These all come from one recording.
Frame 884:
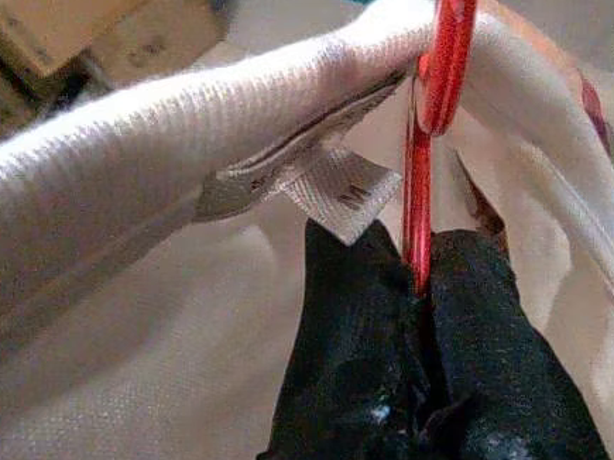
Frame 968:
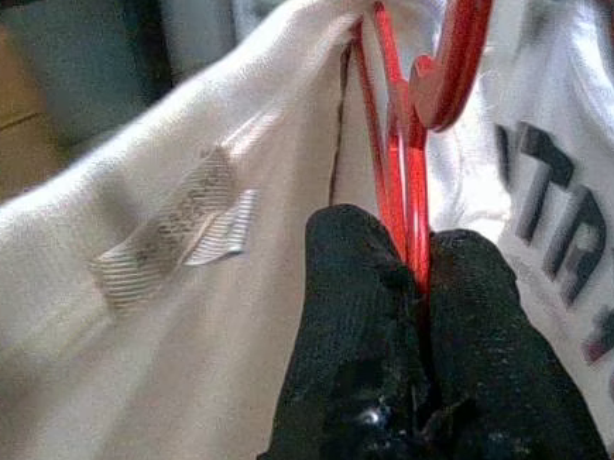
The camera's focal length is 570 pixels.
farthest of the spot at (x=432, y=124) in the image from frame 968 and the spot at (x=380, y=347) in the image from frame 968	the spot at (x=432, y=124) in the image from frame 968
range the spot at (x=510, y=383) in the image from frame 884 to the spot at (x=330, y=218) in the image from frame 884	3.1 centimetres
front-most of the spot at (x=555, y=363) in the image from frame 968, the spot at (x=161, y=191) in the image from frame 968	the spot at (x=555, y=363) in the image from frame 968
